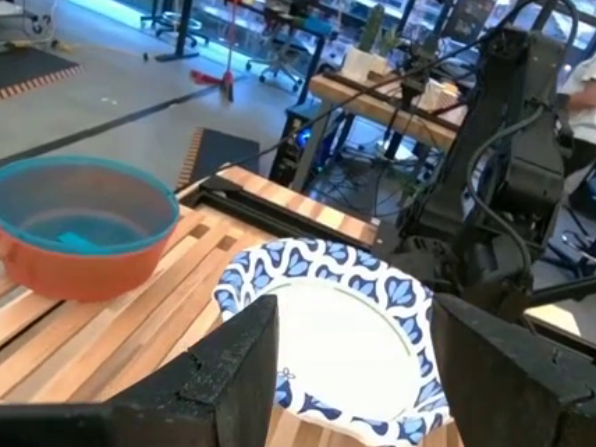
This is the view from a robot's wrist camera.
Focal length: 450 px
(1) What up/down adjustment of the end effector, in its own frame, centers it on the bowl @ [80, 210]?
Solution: Down 42 millimeters
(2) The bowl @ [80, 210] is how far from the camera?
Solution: 340 millimeters
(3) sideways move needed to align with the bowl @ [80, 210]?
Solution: Left 189 millimeters
